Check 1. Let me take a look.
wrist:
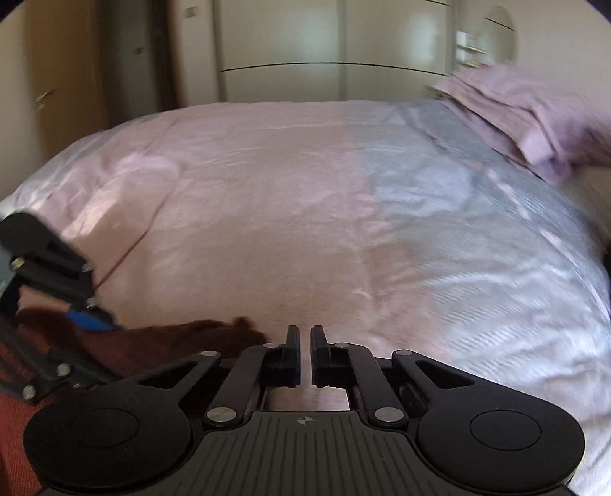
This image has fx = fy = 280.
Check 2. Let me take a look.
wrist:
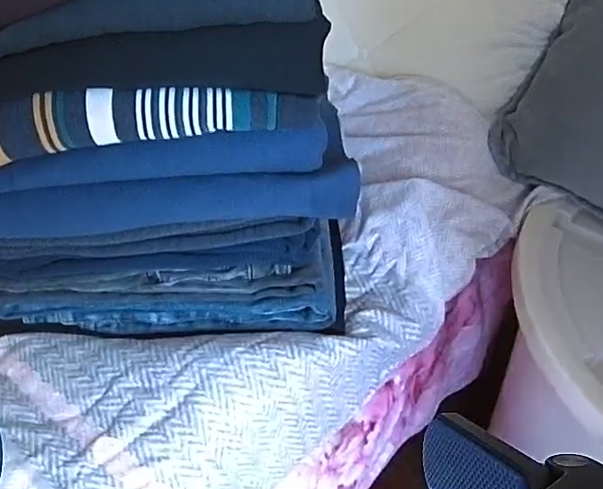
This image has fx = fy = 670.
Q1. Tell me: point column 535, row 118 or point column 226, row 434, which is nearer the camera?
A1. point column 226, row 434

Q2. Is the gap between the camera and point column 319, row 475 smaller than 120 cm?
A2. yes

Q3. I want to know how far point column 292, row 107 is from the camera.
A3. 42.9 cm

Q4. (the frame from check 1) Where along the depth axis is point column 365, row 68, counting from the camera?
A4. 154.0 cm

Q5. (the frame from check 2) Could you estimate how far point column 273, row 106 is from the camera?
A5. 42.6 cm

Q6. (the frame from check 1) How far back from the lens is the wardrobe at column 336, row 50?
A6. 148.1 cm

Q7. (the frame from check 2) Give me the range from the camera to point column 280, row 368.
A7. 52.0 cm

